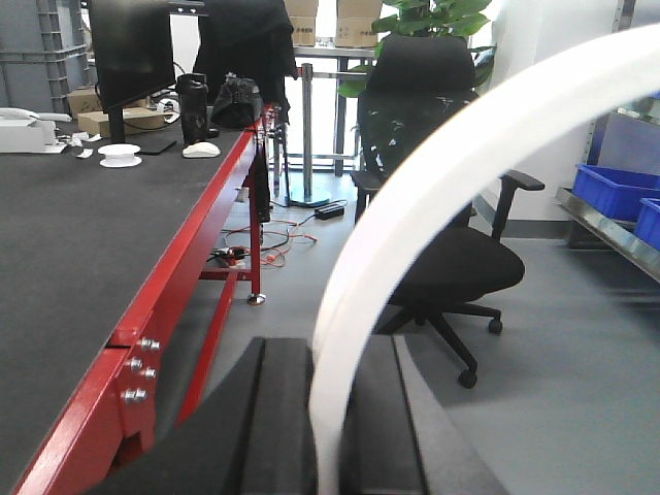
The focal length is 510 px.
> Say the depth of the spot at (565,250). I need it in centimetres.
~261.5 centimetres.
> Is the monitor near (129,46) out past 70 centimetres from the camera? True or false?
True.
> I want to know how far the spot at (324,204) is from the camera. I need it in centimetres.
~309.1 centimetres.
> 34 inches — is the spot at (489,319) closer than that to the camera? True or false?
False.
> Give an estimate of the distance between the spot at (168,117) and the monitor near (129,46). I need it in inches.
~19.2 inches.
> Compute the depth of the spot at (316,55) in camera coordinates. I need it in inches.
~113.3 inches.
